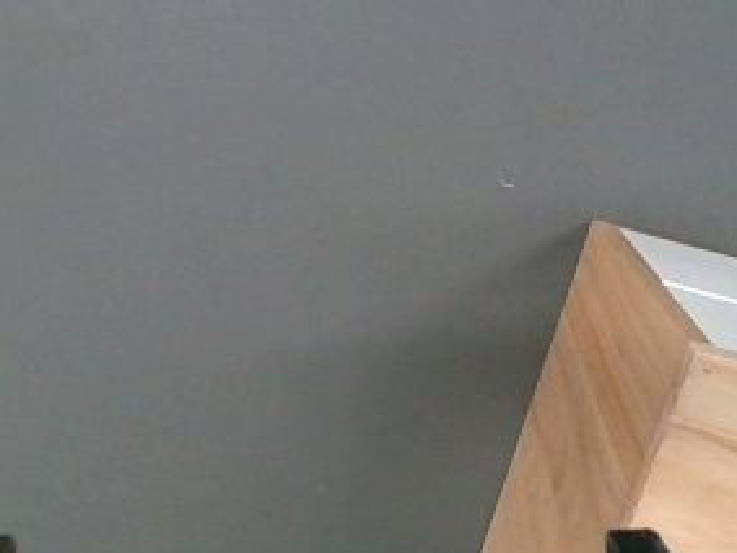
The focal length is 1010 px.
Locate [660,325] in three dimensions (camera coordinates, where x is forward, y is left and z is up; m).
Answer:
(0.441, -0.128, -0.021)

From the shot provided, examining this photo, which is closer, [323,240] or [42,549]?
[323,240]

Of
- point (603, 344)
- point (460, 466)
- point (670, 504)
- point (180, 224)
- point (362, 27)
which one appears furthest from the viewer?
point (460, 466)

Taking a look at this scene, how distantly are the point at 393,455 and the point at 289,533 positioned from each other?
0.287ft

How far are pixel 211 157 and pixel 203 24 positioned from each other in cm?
7.7

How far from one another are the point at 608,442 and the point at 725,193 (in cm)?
20.2

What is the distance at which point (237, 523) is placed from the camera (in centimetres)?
66.1

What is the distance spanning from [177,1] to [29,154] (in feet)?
0.417

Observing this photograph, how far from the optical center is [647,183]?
588 millimetres

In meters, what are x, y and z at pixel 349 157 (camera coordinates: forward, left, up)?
(0.587, 0.011, 0.070)

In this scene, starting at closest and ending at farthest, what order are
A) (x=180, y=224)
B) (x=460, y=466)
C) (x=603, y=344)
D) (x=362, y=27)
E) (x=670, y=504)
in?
(x=670, y=504)
(x=603, y=344)
(x=362, y=27)
(x=180, y=224)
(x=460, y=466)

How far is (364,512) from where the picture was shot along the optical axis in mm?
657

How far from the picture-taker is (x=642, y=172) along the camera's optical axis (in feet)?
1.921

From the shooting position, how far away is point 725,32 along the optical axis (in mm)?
561

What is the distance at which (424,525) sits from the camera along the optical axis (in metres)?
0.658

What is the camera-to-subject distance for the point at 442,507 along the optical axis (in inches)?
25.74

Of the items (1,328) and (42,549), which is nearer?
(1,328)

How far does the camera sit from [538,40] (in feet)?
1.851

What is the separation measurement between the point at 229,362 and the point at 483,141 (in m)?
0.206

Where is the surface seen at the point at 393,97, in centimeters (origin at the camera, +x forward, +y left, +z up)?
(57.6, -1.4, 10.4)

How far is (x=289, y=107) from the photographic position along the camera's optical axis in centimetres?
57.9

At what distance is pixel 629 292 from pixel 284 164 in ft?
0.699
